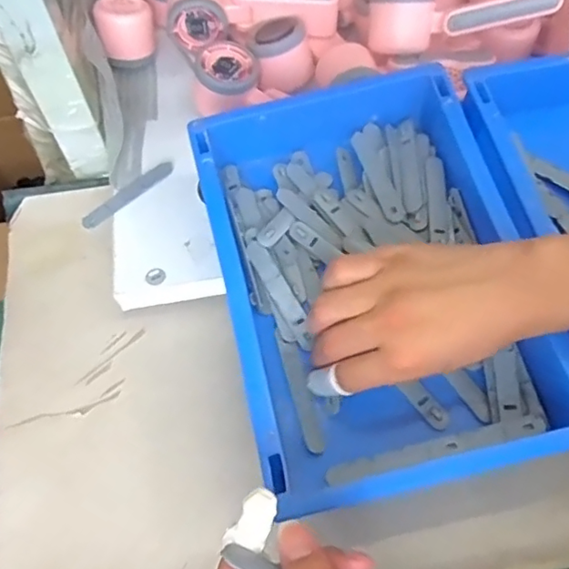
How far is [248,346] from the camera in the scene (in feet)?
1.243

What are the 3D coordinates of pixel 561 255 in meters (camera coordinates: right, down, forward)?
(0.161, -0.017, 0.325)

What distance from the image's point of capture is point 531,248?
0.335 meters

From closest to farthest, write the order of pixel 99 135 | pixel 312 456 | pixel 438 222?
pixel 312 456 < pixel 438 222 < pixel 99 135

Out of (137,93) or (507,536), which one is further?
(137,93)

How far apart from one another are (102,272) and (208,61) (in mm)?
218

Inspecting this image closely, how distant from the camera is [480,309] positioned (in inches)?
12.96

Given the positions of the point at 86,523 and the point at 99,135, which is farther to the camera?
the point at 99,135

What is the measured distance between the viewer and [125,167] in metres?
0.519

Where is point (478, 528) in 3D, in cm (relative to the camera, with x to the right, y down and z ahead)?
(13.8, 17.3, 39.6)

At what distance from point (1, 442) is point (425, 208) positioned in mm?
371

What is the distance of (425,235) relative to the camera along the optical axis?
1.420 feet

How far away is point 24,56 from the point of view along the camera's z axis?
0.441 m

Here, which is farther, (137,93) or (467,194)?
(137,93)

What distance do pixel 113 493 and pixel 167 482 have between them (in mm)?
40

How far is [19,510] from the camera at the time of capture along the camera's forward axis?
1.298ft

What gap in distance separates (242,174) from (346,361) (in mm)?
207

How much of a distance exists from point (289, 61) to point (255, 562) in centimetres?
43.7

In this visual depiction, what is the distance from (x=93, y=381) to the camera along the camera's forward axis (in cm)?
45.8

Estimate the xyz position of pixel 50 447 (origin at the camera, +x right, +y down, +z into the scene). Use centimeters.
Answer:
(-17.8, 12.4, 42.5)

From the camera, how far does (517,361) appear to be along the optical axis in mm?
399

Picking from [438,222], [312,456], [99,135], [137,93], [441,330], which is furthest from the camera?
[137,93]

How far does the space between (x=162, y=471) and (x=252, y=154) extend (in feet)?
0.898
